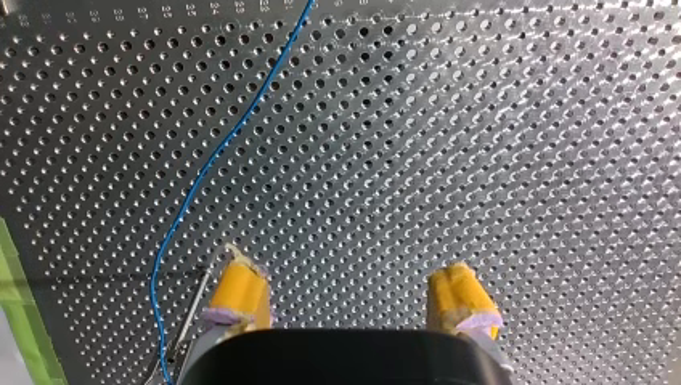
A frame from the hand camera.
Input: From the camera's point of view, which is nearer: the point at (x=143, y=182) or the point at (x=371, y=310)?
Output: the point at (x=143, y=182)
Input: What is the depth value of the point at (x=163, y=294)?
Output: 539 mm
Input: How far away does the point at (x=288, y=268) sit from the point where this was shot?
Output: 522 mm
